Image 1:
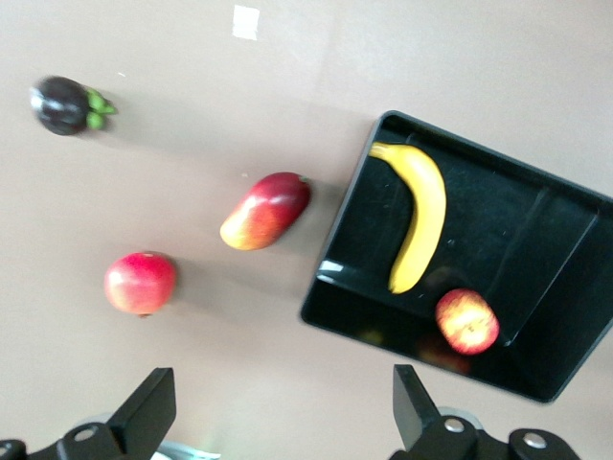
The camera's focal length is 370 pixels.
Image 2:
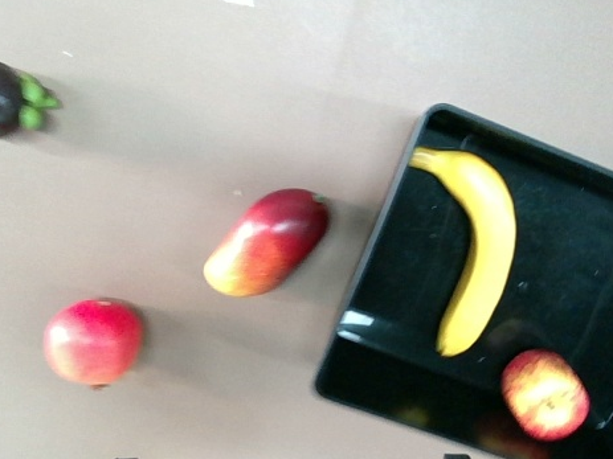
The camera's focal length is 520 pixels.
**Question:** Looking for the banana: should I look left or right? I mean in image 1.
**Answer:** right

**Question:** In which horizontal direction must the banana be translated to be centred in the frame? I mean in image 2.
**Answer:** left

